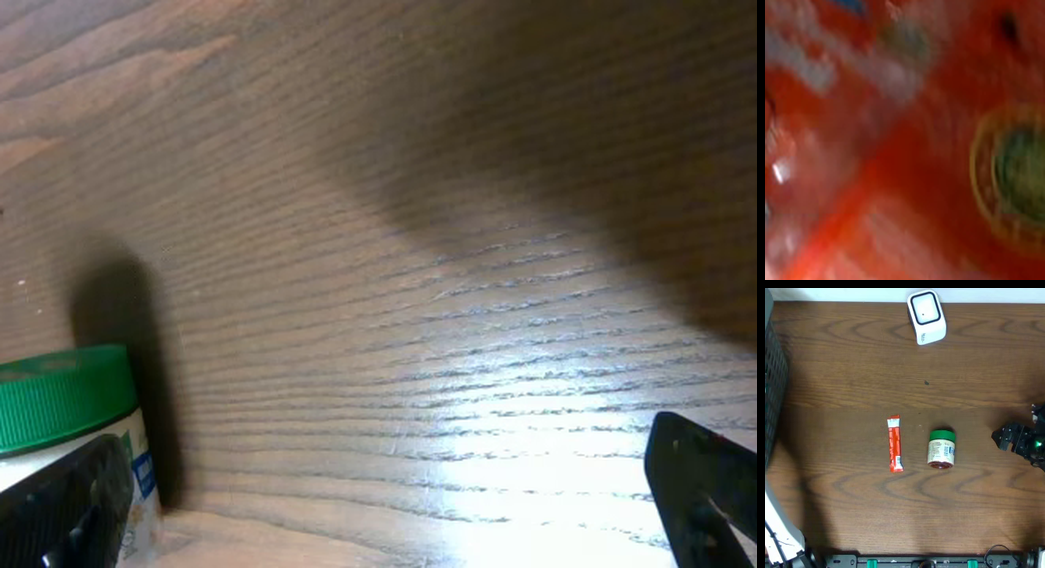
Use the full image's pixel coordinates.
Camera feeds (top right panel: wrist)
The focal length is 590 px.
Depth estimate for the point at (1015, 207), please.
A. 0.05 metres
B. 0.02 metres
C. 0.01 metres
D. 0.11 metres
D.
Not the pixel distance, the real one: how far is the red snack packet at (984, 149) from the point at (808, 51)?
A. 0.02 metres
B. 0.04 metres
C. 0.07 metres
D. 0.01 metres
B.
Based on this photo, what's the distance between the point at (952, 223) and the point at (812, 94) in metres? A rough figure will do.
0.04 metres
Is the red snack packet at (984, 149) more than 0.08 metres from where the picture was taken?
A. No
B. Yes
B.
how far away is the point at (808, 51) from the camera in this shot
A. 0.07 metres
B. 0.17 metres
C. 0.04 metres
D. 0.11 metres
D.
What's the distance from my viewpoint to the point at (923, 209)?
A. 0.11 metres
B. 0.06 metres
A.
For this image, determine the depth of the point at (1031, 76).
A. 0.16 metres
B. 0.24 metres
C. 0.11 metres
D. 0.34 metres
C.
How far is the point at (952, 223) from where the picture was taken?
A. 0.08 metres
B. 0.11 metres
B.
